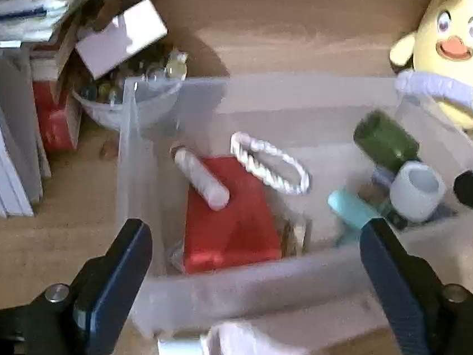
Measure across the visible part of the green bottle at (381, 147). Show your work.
Physical span ≈ 4.1 cm
Edges: (370, 160), (402, 127)
Span in pixels = √((402 - 370)² + (160 - 127)²) = 46 px
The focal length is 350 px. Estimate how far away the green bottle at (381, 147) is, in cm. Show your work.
Distance from the camera = focal length × physical span / span in pixels = 350 × 4.1 / 46 = 31.2 cm
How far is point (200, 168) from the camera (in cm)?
24.5
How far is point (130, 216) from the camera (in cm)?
15.7
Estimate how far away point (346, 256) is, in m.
0.155
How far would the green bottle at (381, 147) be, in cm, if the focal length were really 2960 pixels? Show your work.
Distance from the camera = focal length × physical span / span in pixels = 2960 × 4.1 / 46 = 263.8 cm
